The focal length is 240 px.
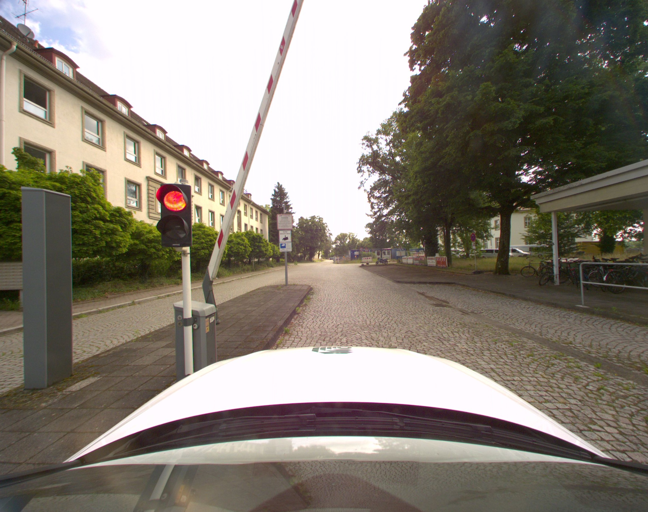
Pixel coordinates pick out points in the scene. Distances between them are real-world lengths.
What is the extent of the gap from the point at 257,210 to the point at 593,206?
4732 centimetres

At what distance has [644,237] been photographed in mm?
9982

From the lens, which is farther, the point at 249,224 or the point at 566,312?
the point at 249,224

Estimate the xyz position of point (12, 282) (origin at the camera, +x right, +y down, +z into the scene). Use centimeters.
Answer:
(-1107, 97, 849)

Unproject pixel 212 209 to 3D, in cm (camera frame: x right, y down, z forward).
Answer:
(-1484, -568, 3096)

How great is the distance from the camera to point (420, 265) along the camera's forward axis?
30.4m

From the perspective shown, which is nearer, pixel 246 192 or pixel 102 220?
pixel 246 192

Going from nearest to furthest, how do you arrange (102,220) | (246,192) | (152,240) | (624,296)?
1. (246,192)
2. (624,296)
3. (102,220)
4. (152,240)

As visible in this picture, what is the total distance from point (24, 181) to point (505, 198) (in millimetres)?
20399

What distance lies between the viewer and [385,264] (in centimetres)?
3918

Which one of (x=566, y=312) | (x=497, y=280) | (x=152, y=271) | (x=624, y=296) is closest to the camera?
(x=566, y=312)

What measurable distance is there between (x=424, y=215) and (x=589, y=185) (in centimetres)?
1831

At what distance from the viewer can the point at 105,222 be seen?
1050 cm

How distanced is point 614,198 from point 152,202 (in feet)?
89.8

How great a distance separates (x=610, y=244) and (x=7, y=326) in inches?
2000

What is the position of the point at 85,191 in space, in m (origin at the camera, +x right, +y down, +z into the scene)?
(-9.30, -2.39, 9.26)

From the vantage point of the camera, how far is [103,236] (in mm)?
9694

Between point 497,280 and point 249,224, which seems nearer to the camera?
point 497,280

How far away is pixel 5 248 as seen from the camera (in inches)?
305

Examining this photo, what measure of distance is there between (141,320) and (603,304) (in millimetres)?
12349

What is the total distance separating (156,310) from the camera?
807 centimetres

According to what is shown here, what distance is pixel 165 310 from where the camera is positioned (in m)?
7.98

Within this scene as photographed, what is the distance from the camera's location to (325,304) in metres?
8.14
